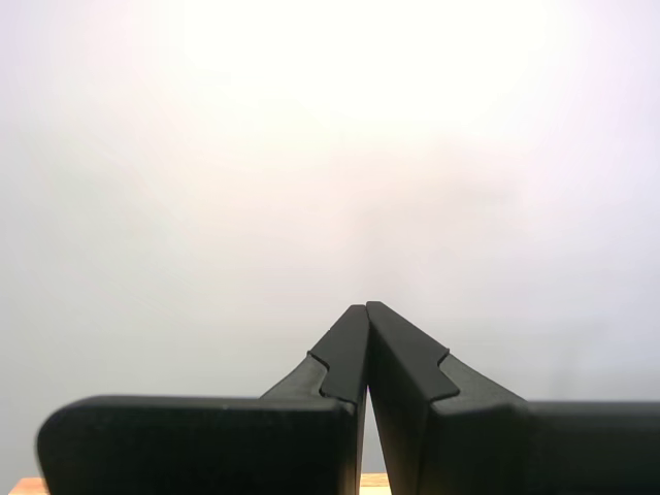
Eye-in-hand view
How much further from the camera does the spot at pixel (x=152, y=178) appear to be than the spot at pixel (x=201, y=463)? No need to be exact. 811 millimetres.
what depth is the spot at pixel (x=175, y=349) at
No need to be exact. 945 millimetres.
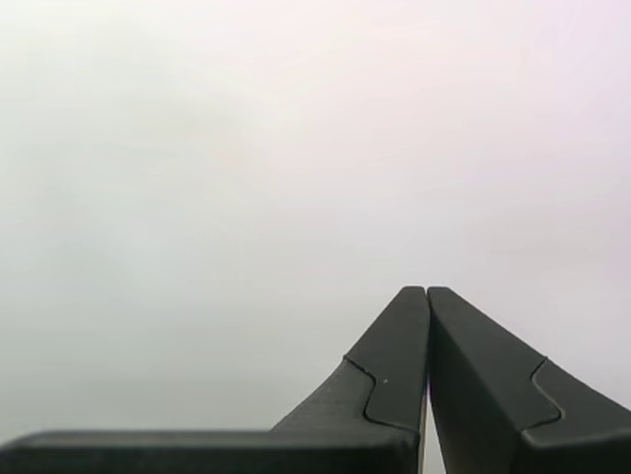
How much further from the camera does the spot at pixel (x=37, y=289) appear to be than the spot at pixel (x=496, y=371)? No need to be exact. 931 millimetres.
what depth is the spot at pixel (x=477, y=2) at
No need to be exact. 787 millimetres.
